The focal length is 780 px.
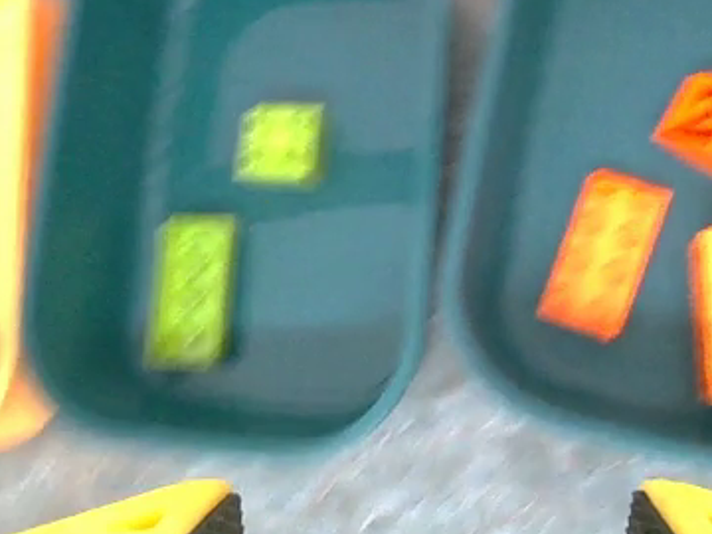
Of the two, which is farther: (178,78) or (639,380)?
(178,78)

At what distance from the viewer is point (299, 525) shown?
0.342 metres

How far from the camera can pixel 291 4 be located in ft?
1.227

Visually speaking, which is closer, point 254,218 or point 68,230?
point 68,230

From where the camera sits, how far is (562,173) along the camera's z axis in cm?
32.4

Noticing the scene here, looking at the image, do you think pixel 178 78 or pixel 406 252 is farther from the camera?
pixel 178 78

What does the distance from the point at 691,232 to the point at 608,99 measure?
0.067 metres

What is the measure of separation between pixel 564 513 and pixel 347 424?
9.5 cm

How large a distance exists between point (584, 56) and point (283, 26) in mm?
145

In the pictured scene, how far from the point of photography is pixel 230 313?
0.361m

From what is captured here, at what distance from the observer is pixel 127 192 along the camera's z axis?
37.0 cm

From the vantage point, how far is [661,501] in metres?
0.081

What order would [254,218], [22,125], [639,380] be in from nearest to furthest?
[639,380] < [22,125] < [254,218]

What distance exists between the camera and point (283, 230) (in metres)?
0.360

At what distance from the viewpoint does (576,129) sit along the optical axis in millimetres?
325

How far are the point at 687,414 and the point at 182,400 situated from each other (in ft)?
0.705

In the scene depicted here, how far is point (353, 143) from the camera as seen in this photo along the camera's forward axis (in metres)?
0.356

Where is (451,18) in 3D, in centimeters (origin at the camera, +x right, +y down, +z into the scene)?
(4.5, -11.6, 35.1)

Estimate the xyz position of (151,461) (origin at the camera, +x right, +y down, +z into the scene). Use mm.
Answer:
(-92, 88, 366)

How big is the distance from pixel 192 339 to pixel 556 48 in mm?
205

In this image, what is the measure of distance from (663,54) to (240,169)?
7.83 inches

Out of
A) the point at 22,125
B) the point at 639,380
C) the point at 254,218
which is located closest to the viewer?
the point at 639,380

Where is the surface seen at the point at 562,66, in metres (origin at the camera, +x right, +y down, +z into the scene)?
(0.091, -0.088, 0.329)
